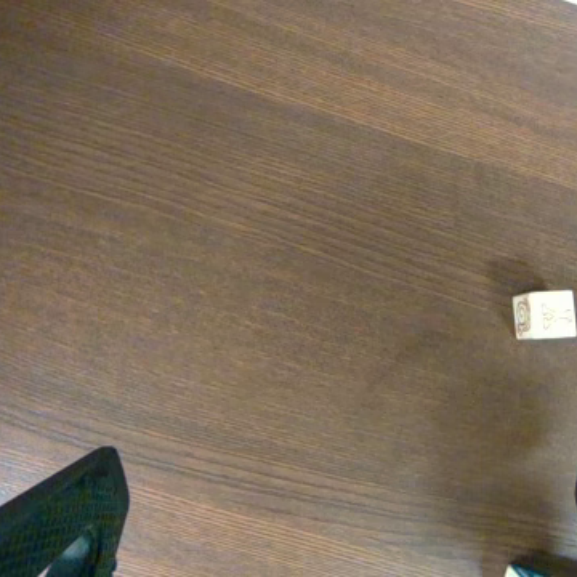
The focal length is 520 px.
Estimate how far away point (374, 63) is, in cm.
38.7
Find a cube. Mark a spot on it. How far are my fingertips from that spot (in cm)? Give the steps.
Where the fingertips would meet: at (350, 473), depth ≈ 9.5 cm
Cube: at (544, 310), depth ≈ 34.1 cm
Forward = object depth - fingertip depth = 34.1 - 9.5 = 24.6 cm
Right of the fingertips ≈ 12.5 cm
Down from the fingertips ≈ -2.0 cm
Distance = √(forward² + right² + down²) = √(24.6² + 12.5² + (-2.0)²) = 27.7 cm
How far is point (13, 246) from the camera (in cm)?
35.0
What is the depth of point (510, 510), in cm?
35.3
